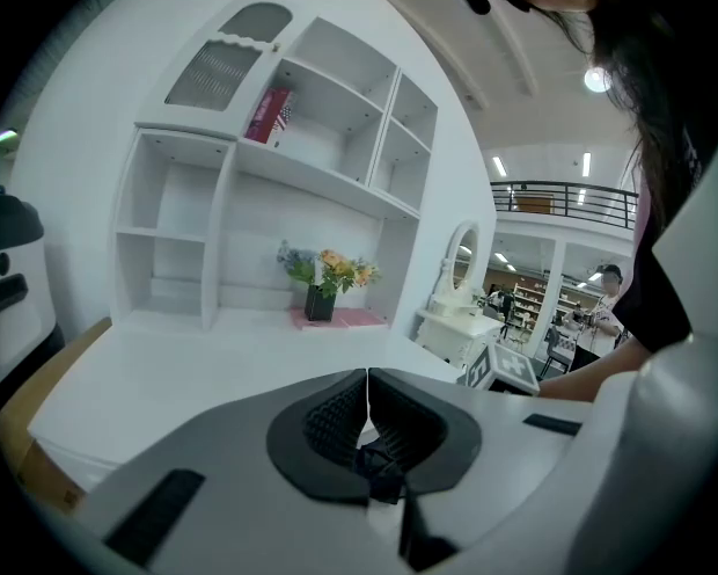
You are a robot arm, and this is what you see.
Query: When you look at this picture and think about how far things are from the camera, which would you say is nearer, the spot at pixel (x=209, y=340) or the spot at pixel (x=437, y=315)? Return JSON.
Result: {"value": "spot at pixel (x=209, y=340)"}
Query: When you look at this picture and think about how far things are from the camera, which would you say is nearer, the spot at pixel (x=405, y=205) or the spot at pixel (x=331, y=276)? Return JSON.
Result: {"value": "spot at pixel (x=331, y=276)"}
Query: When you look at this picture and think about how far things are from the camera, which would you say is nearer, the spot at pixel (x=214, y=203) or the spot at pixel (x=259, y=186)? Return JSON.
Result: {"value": "spot at pixel (x=214, y=203)"}
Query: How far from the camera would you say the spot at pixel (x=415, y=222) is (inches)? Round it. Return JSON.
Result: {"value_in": 28}
